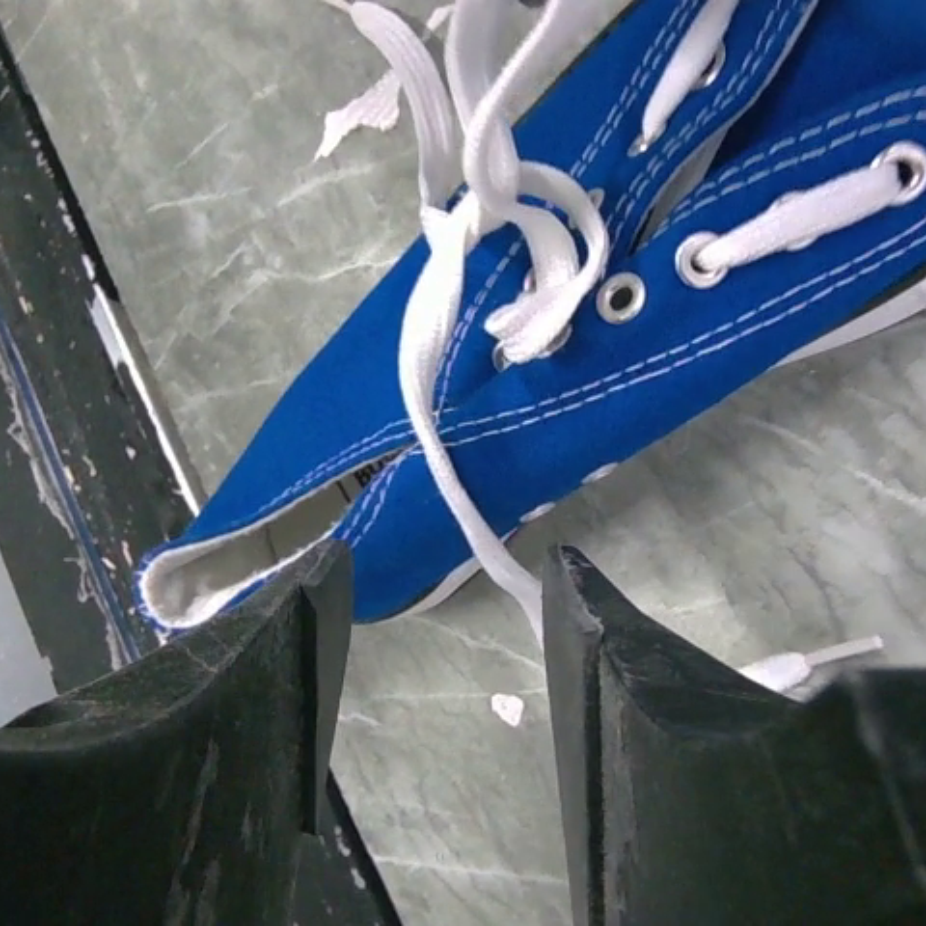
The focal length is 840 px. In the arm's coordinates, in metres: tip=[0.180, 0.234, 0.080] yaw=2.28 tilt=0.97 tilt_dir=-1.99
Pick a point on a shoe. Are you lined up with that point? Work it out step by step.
Shoe: at (789, 164)
Where the gripper would land if lowered straight down: (612, 526)
Gap right in the image: about 0.053 m
Gap up in the image: about 0.068 m
Image right, in the arm's axes = (cos(yaw), sin(yaw)) = (cos(2.28), sin(2.28)) = (-0.651, 0.759)
Image up, in the arm's axes = (-sin(yaw), cos(yaw)) = (-0.759, -0.651)
Move = gap right * image right + gap up * image up = 0.053 * (-0.651, 0.759) + 0.068 * (-0.759, -0.651) = (-0.086, -0.004) m
New position = tip + move = (0.180, 0.234) + (-0.086, -0.004) = (0.094, 0.230) m
Length of the move = sqrt((-0.086)^2 + (-0.004)^2) = 0.086 m
Lined up (within 0.02 m)? 0.086 >= 0.02, so no
